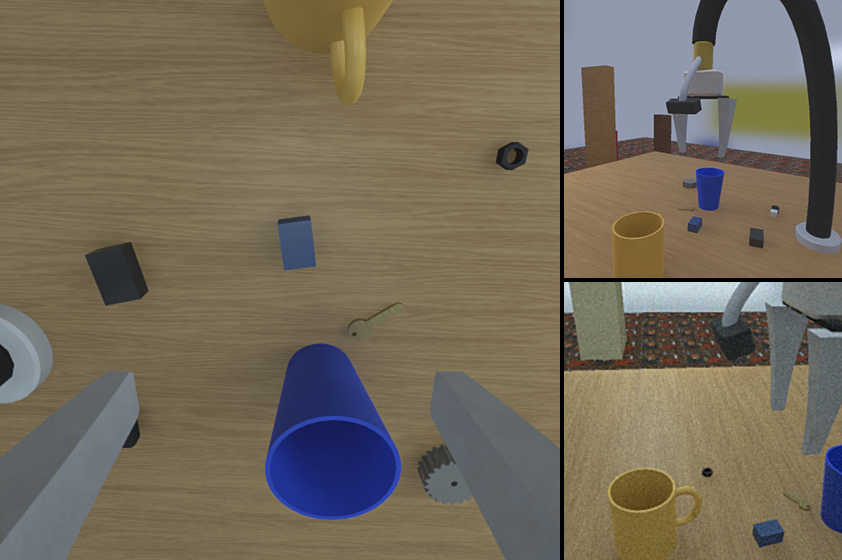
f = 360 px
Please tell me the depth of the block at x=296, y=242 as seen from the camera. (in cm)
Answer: 26.1
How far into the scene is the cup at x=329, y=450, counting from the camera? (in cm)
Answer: 27.8
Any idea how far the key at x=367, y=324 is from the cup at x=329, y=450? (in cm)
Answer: 10.3
